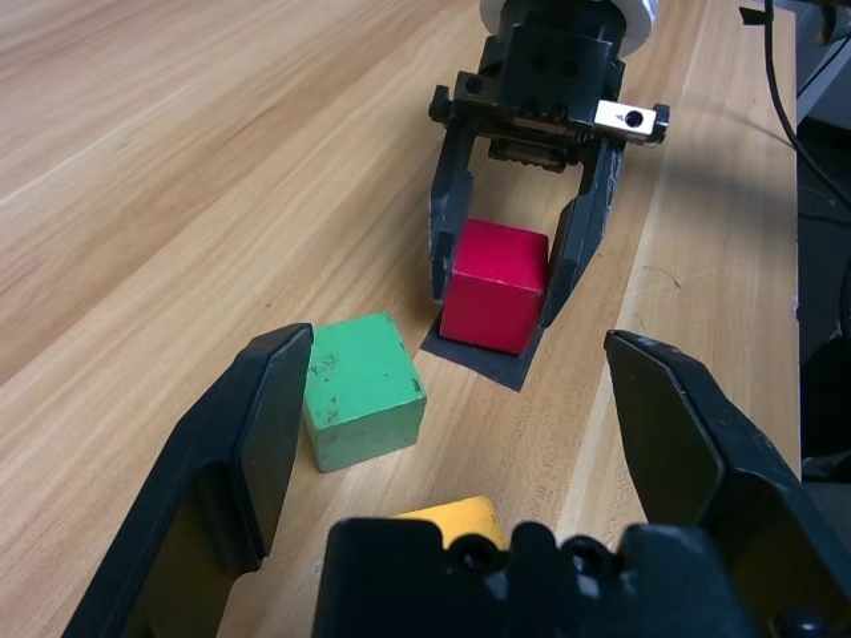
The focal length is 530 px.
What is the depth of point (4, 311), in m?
0.23
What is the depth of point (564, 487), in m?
0.20
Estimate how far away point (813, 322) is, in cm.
118.6
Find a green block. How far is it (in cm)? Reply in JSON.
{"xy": [364, 398], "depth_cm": 17.9}
